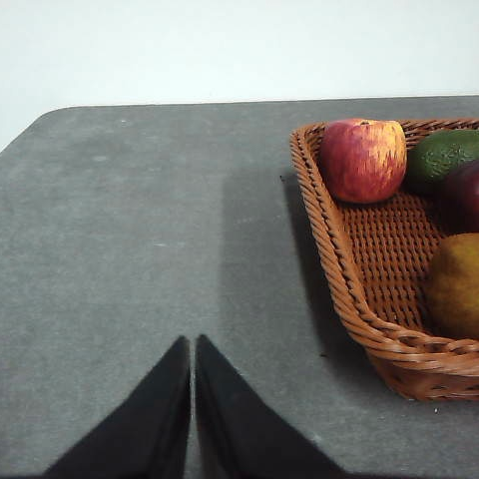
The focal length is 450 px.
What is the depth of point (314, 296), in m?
0.315
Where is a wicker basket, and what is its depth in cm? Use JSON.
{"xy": [377, 248], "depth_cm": 34.1}
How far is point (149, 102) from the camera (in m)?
0.708
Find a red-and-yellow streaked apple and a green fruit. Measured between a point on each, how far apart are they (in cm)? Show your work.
Red-and-yellow streaked apple: pixel (363, 152), depth ≈ 35.8 cm
Green fruit: pixel (446, 149), depth ≈ 37.2 cm
Gap across the image ≈ 7.3 cm
Depth gap = 37.2 - 35.8 = 1.4 cm
Distance = sqrt(gap across the image^2 + depth gap^2) = sqrt(7.3^2 + 1.4^2) = 7.4 cm
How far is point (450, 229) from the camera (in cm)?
35.1
